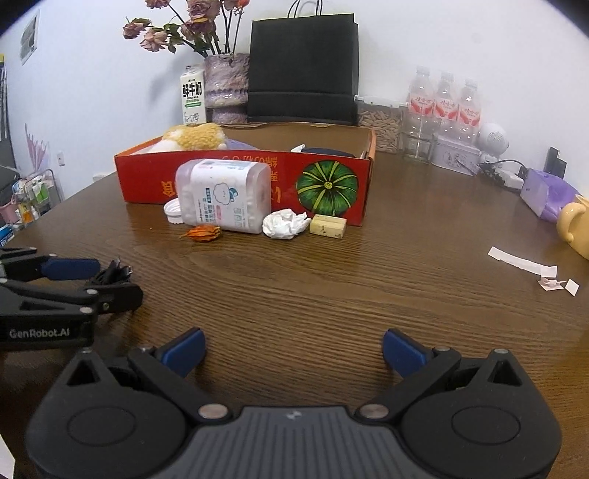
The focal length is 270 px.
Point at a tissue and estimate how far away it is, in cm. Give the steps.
Position in the image: (281, 225)
Edge pixels: (262, 224), (309, 224)
Apparent size = 309 - 262 = 47 px
Physical size ≈ 4.3 cm
Distance = focal length × physical size / apparent size = 270 × 4.3 / 47 = 24.7 cm
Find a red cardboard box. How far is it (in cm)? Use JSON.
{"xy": [326, 183], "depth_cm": 25.1}
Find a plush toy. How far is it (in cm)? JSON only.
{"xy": [207, 135], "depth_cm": 34.0}
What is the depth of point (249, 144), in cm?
47.3
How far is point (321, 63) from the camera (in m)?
0.481
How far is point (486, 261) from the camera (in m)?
0.229
